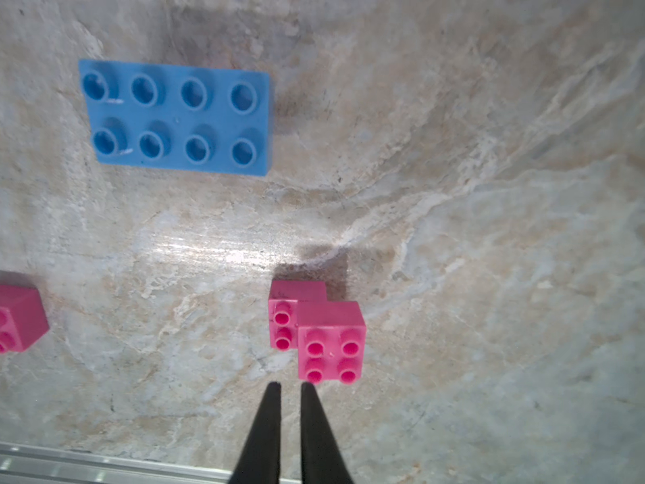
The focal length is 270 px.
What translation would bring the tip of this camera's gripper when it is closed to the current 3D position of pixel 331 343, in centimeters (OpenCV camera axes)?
(1.3, -0.7, 3.2)

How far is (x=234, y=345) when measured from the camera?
176 mm

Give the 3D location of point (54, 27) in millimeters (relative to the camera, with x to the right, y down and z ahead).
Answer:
(-117, -88, 107)

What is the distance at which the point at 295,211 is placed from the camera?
0.144 meters

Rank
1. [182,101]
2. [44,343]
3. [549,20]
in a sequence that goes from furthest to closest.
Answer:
[44,343] > [549,20] > [182,101]

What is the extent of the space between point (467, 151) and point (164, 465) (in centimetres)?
31.4

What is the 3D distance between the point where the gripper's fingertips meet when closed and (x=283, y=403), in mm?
120

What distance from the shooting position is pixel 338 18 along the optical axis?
0.377 feet

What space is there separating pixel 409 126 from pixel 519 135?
0.052 m

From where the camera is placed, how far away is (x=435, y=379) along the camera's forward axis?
19.4 cm

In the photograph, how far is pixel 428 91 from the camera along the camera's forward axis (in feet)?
0.420

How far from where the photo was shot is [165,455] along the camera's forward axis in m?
0.217

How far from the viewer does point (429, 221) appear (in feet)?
0.495

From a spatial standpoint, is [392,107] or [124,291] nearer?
[392,107]

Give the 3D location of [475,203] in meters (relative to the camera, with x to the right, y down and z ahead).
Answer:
(0.078, -0.019, 0.149)

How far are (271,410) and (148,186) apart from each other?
0.120 meters

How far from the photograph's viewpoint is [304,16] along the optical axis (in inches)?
4.47

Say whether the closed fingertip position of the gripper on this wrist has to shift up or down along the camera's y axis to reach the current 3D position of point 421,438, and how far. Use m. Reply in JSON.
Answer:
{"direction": "down", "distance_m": 0.090}

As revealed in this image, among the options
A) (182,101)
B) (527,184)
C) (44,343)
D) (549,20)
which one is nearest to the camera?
(182,101)

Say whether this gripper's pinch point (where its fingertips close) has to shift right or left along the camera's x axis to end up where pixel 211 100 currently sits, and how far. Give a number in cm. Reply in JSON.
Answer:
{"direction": "left", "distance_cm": 2.8}

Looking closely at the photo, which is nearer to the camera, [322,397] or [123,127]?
[123,127]

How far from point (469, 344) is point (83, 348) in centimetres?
25.9

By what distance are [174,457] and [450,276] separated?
25.5cm

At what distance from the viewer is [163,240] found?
14.6 cm

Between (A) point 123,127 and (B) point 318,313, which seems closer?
(A) point 123,127

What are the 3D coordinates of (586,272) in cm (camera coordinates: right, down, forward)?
(14.7, 1.6, 16.8)

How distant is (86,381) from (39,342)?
0.134ft
